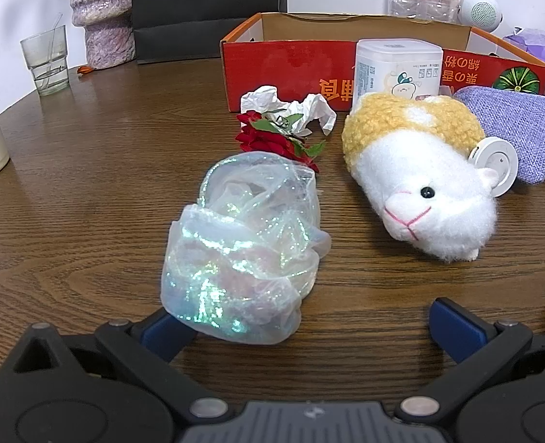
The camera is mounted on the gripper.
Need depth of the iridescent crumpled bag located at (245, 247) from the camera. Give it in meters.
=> about 0.116 meters
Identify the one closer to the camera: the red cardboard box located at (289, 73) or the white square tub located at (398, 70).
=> the white square tub
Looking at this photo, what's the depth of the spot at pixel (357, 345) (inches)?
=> about 5.6 inches
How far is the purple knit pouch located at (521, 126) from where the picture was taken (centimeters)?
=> about 20.9 centimeters
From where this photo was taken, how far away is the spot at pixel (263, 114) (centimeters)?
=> about 25.6 centimeters
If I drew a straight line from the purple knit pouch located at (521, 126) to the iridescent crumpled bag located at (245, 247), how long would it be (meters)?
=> about 0.222 meters
